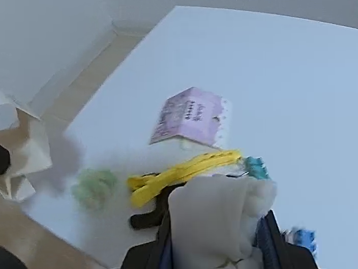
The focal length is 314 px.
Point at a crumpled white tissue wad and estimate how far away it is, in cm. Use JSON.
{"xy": [216, 257], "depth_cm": 9.5}
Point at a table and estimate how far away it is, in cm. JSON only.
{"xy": [308, 79], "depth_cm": 33.9}
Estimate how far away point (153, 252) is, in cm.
9.1
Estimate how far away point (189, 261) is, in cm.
9.8
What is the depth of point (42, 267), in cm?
75.8
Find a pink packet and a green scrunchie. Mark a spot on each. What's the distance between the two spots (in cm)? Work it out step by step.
Pink packet: at (193, 119), depth ≈ 29.9 cm
Green scrunchie: at (94, 188), depth ≈ 28.7 cm
Offset in the image plane ≈ 11.8 cm
Depth offset = 29.9 - 28.7 = 1.2 cm
Total distance = √(offset in the image plane² + depth offset²) = √(11.8² + 1.2²) = 11.9 cm
